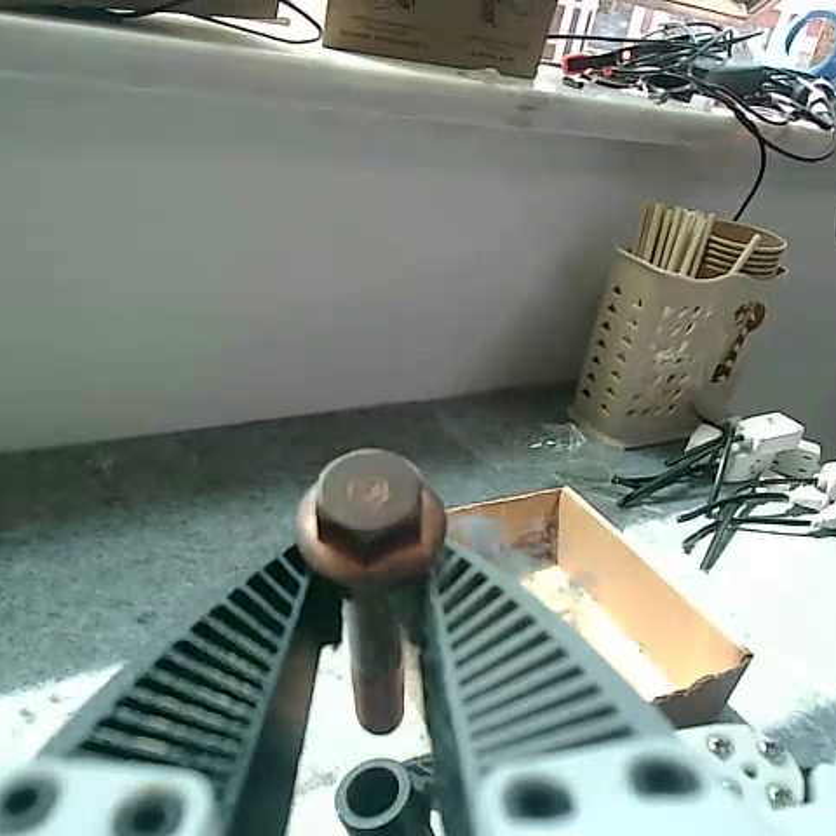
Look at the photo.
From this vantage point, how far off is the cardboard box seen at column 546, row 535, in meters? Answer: 0.519 m
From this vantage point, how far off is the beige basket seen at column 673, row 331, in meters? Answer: 0.619 m
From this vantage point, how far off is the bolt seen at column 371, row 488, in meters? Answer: 0.116 m
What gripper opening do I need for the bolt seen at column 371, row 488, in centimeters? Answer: 1.5 cm
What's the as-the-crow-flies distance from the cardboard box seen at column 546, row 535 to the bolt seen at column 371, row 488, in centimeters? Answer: 42.3 cm
